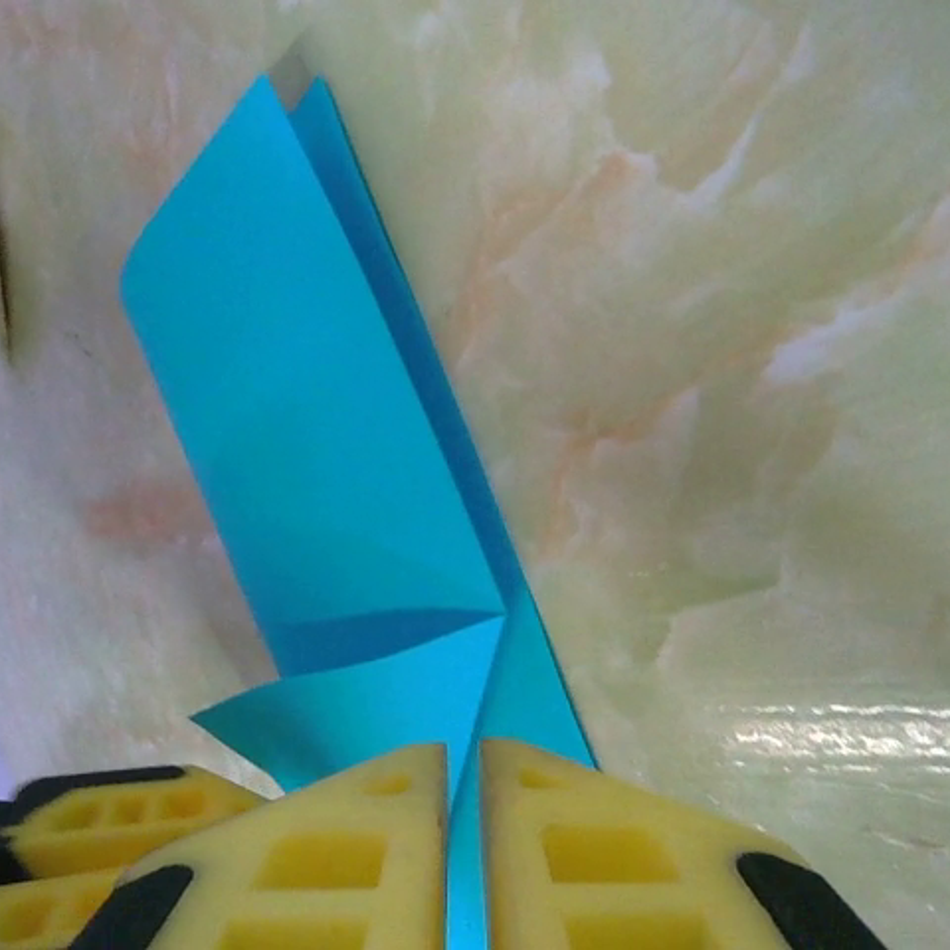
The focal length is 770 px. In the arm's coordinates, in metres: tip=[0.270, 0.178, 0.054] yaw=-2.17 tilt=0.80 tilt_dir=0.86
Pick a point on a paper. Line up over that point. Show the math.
Paper: at (282, 331)
Where the gripper would land: (658, 636)
Offset right in the image ~ -0.089 m
Offset up in the image ~ 0.040 m
Image right, in the arm's axes = (cos(yaw), sin(yaw)) = (cos(-2.17), sin(-2.17)) = (-0.564, -0.826)
Image up, in the arm's axes = (-sin(yaw), cos(yaw)) = (0.826, -0.564)
Move = offset right * image right + offset up * image up = -0.089 * (-0.564, -0.826) + 0.040 * (0.826, -0.564) = (0.083, 0.051) m
Goal = tip + move = (0.270, 0.178) + (0.083, 0.051) = (0.353, 0.229) m
Distance to move = sqrt(0.083**2 + 0.051**2) = 0.097 m
Already lined up (within 0.02 m)? 0.097 >= 0.02, so no
